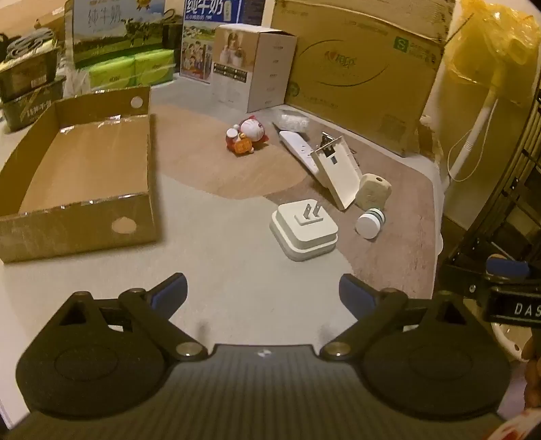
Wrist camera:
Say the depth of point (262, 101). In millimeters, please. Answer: 521
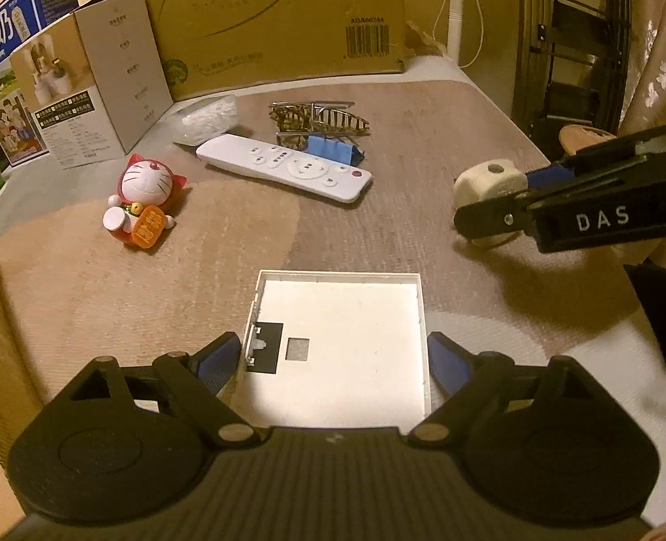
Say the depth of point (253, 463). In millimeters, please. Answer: 53
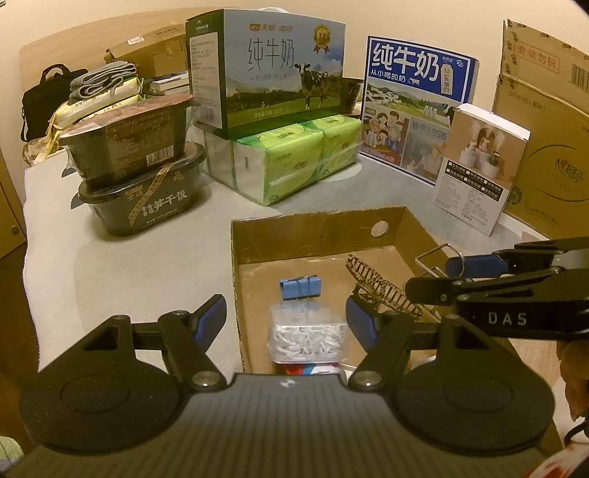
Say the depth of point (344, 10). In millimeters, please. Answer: 968
